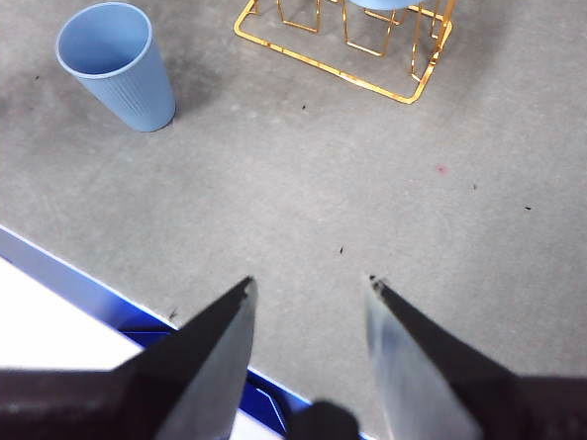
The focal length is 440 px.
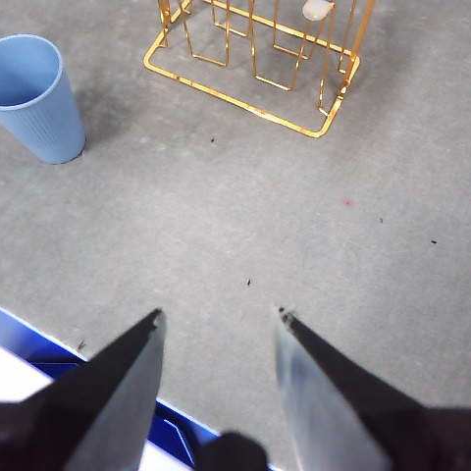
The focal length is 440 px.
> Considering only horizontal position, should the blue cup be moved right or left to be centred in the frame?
right
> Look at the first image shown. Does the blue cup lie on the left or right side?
left
